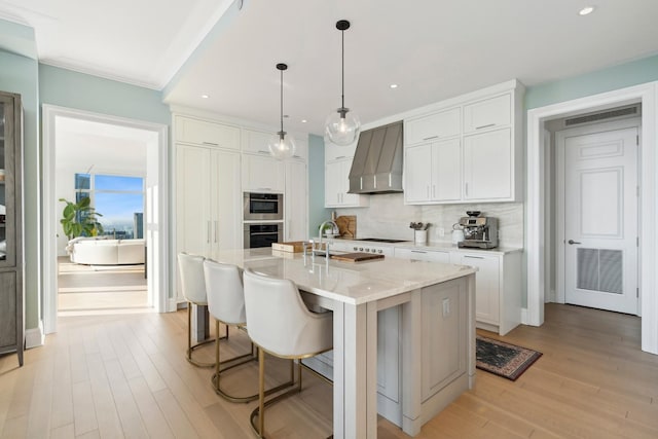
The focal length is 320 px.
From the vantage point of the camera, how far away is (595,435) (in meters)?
1.75

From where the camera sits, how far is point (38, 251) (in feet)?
10.2

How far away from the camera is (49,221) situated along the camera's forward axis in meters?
3.30

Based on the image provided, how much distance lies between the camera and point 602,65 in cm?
300

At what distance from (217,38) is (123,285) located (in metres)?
4.85

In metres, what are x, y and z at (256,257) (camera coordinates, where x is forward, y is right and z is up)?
(2.77, -0.63, -0.33)

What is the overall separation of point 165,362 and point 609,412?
316 cm

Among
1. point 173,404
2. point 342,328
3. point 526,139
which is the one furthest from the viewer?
point 526,139

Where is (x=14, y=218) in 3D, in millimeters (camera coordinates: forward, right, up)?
(2605, -2571, 8)

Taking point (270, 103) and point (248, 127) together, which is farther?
point (248, 127)

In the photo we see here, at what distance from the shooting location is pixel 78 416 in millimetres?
1929

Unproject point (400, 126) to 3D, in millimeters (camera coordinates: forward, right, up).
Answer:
(4500, 1010, 1308)

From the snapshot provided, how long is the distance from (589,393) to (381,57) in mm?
3001

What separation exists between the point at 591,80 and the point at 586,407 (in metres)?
2.97

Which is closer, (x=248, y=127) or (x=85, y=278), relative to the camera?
(x=248, y=127)

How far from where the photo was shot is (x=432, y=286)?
1.89 m

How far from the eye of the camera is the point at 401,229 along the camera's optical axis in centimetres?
490

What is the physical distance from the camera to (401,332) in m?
1.80

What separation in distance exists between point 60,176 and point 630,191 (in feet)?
41.5

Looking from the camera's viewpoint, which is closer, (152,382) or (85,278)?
(152,382)

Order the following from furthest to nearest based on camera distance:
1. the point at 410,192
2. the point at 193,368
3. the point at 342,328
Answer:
1. the point at 410,192
2. the point at 193,368
3. the point at 342,328

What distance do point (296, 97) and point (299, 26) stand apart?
145 centimetres

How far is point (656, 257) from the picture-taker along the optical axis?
2787 mm
